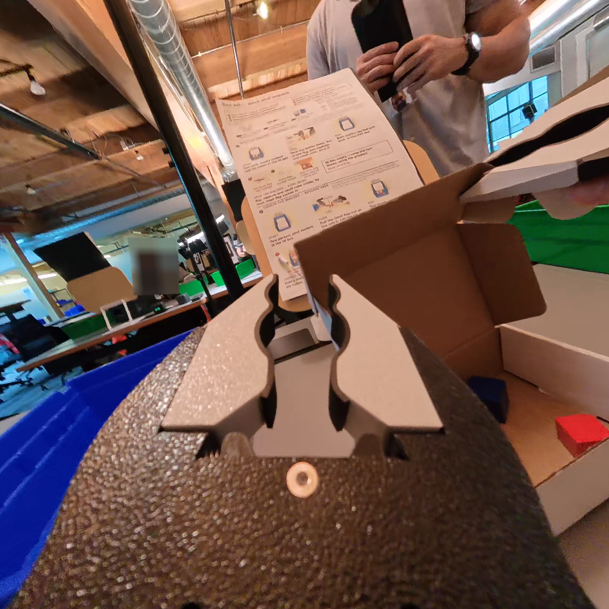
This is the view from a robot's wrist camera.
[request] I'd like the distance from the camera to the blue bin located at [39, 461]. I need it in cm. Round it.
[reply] about 30 cm
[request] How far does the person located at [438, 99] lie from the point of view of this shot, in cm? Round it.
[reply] about 65 cm
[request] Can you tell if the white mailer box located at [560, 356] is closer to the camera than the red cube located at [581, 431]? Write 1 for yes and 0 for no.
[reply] 0
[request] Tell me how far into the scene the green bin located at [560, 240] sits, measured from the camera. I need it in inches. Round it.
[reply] about 16 in
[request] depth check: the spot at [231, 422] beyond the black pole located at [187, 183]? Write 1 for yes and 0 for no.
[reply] 0
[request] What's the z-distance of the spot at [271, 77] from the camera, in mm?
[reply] about 4422 mm
